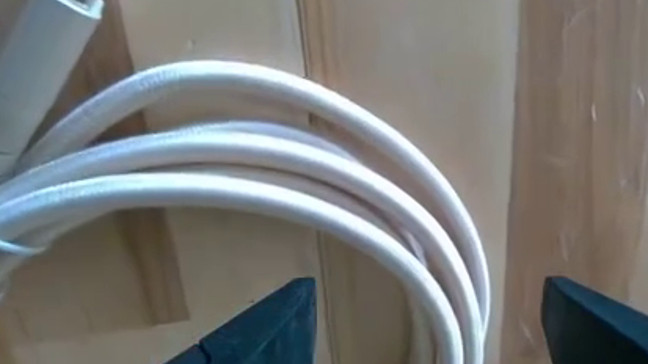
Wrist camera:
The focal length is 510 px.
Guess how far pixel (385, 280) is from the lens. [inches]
Looks like 5.4 inches.
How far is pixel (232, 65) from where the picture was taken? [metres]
Somewhere near 0.114 metres.
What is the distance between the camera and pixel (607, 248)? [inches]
6.0 inches or so.
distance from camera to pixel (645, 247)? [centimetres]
The camera is 15.4 centimetres from pixel (645, 247).
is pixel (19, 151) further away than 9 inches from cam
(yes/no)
no
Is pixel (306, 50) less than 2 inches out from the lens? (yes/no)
no
